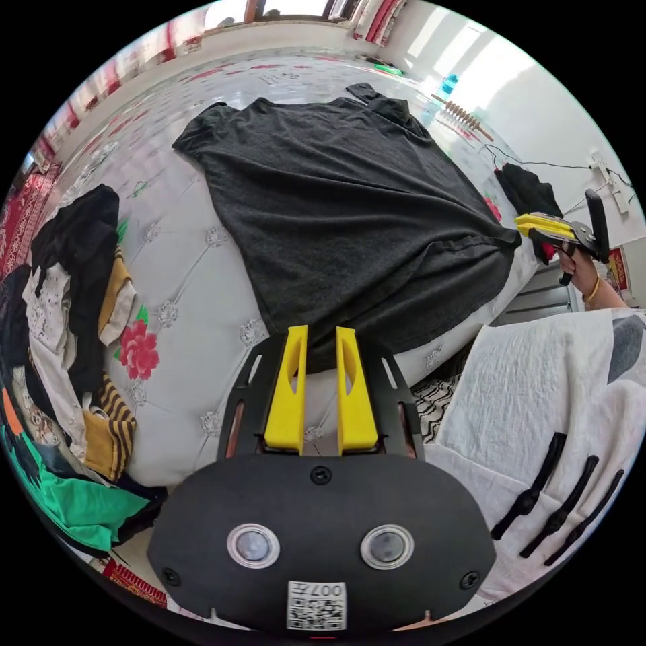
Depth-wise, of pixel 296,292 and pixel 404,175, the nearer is pixel 296,292.
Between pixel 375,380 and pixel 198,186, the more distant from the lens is pixel 198,186.
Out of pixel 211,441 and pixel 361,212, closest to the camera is pixel 211,441.
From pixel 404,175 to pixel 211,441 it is 497 millimetres.
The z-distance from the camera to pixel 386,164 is 255 millimetres.
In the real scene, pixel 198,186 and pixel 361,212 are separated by 257 millimetres, point to point.
